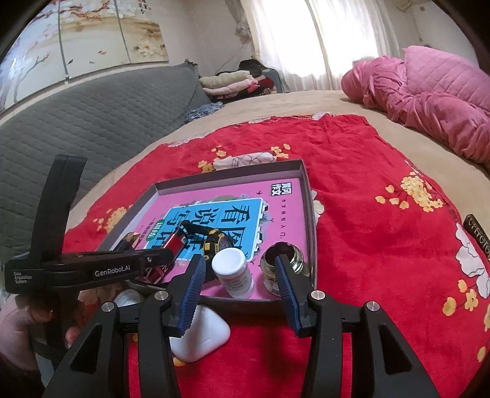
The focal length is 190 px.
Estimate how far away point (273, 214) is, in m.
0.239
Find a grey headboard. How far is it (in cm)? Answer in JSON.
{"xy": [106, 119], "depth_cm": 71.3}
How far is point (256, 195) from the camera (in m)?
0.285
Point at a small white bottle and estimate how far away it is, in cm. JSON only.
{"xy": [230, 267], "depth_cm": 13.5}
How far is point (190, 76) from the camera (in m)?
1.433
